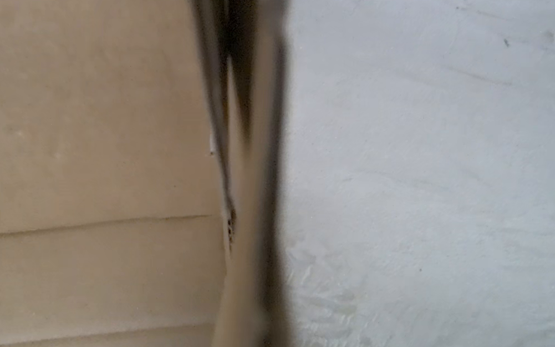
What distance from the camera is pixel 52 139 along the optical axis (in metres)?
0.127

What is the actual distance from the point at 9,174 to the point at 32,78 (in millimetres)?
52

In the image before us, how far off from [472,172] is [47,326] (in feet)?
0.727

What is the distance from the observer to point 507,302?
19.2cm

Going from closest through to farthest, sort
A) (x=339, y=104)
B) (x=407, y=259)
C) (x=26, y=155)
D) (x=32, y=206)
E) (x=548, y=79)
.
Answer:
(x=26, y=155), (x=32, y=206), (x=407, y=259), (x=339, y=104), (x=548, y=79)

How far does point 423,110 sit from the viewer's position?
0.750ft

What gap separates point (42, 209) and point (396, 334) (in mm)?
170

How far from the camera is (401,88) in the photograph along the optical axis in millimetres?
233

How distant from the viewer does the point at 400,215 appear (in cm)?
20.2

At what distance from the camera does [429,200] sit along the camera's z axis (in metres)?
0.207

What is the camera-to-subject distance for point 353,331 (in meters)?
0.175

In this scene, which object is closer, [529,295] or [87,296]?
[87,296]

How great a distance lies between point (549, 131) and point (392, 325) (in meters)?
0.132

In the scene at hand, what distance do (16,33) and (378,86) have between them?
186mm

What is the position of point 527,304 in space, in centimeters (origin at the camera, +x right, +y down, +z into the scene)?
(10.8, 5.6, 19.3)

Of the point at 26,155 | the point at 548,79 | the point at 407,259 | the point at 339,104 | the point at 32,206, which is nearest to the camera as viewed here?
the point at 26,155

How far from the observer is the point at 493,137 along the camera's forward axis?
22.7 centimetres

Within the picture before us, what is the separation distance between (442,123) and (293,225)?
0.322 feet

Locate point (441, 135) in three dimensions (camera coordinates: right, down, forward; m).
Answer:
(0.082, -0.017, 0.223)

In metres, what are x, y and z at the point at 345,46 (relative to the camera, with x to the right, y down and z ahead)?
(0.036, -0.069, 0.240)

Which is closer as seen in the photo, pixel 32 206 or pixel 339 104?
pixel 32 206

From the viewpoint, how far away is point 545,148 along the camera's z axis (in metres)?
0.229
